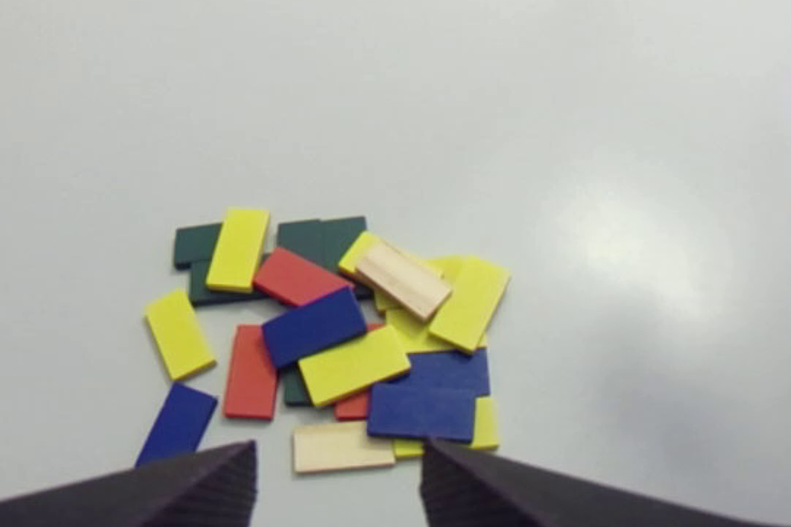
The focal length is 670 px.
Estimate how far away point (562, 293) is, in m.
0.284
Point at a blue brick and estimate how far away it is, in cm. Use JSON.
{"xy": [313, 327], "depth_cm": 27.6}
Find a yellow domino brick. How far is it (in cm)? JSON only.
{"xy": [183, 346], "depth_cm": 29.1}
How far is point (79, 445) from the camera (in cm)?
27.8
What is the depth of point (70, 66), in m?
0.411
